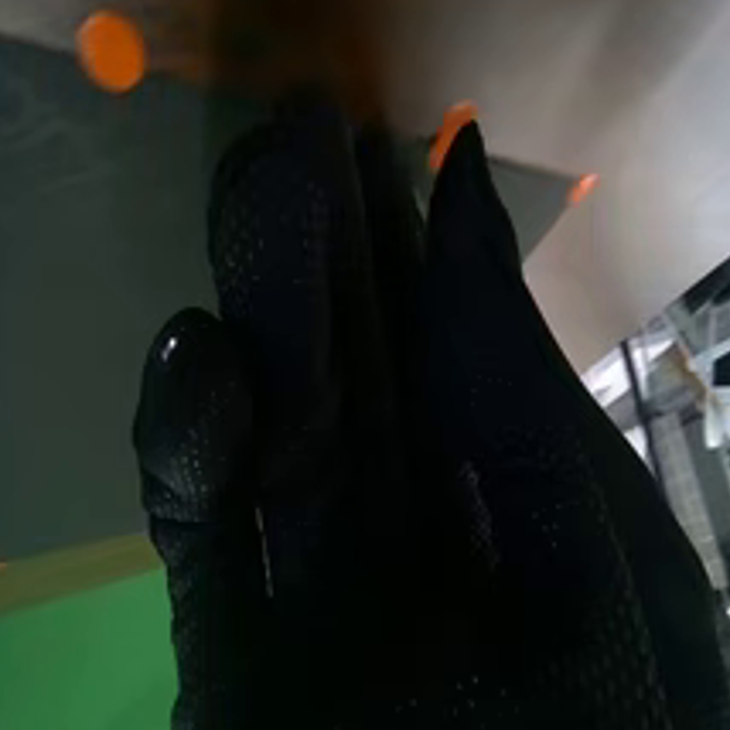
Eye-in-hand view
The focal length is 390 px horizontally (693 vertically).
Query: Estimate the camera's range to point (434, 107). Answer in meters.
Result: 0.141 m
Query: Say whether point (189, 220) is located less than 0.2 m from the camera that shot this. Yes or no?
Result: Yes
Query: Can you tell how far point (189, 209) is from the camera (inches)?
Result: 5.1 in
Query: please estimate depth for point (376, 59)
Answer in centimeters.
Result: 12.2 cm
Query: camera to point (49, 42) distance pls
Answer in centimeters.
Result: 9.0 cm
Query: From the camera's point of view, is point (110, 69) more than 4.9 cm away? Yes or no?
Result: Yes
